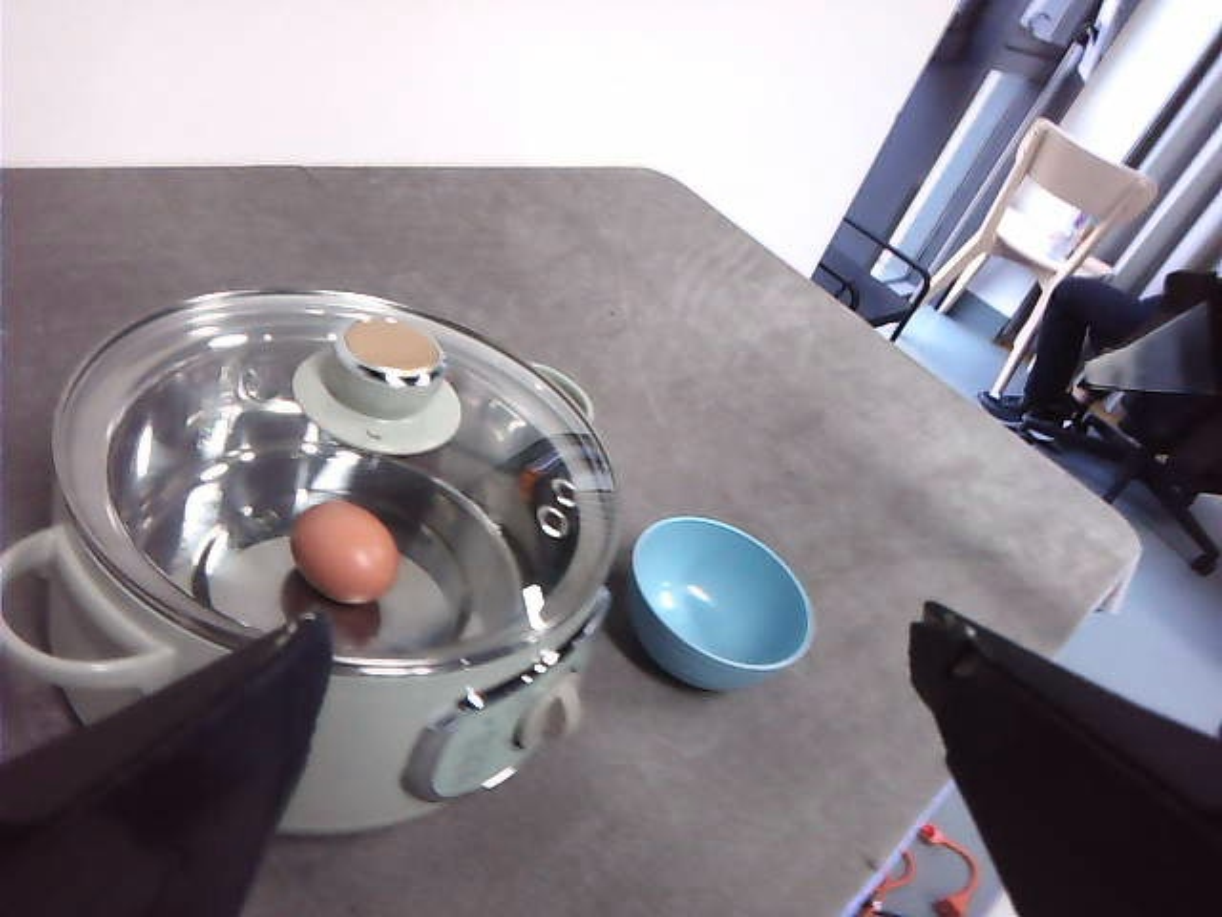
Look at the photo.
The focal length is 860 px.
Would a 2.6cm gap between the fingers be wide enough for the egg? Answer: no
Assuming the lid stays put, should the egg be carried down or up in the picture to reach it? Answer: up
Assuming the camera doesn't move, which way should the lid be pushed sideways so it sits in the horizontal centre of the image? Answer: right
